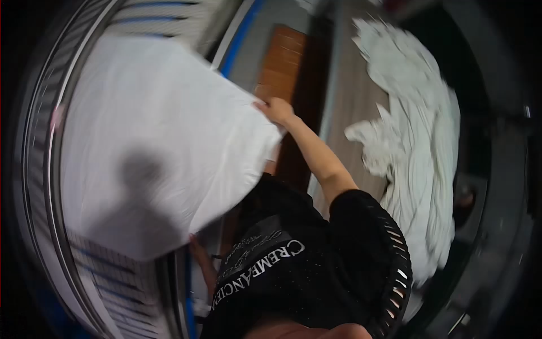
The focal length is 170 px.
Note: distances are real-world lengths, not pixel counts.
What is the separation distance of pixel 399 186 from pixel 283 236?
959mm

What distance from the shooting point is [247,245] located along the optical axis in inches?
12.96

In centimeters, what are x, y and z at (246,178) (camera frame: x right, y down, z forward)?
(-8.5, 1.4, 52.8)

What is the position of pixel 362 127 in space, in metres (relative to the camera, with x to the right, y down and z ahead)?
(0.480, -0.257, 0.839)

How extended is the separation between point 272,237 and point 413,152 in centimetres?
106.1

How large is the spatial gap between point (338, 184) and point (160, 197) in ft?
1.336

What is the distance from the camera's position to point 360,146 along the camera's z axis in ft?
2.818

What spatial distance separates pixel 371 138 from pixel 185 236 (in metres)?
0.992

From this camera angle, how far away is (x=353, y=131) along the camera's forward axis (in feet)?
2.757

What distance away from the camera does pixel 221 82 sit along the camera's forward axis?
1.366 feet

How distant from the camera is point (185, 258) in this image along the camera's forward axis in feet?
1.874

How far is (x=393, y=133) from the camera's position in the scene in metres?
0.864

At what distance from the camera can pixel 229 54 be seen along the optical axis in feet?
1.766

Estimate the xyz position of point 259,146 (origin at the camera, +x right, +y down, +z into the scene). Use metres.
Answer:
(-0.043, -0.082, 0.510)

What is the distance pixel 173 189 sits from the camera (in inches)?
15.13

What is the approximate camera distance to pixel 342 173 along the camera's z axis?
36.0 centimetres

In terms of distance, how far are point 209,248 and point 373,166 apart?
0.911 meters
